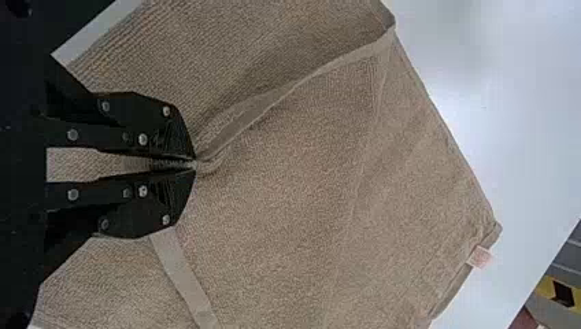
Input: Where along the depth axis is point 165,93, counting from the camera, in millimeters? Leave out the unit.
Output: 192
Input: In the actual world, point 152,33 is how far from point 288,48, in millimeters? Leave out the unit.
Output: 92
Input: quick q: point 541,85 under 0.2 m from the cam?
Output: No
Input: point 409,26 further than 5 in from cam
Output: Yes
